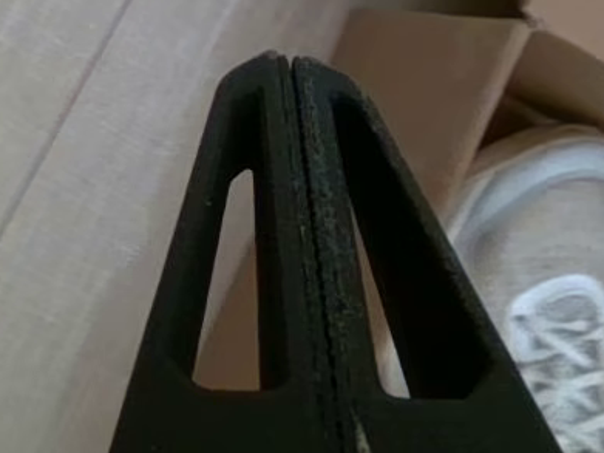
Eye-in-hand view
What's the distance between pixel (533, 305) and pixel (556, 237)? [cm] 2.8 centimeters
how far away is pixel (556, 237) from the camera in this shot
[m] 0.408 meters
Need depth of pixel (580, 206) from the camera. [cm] 41.2 centimeters
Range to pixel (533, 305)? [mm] 405 millimeters
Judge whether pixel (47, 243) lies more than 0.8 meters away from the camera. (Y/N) N
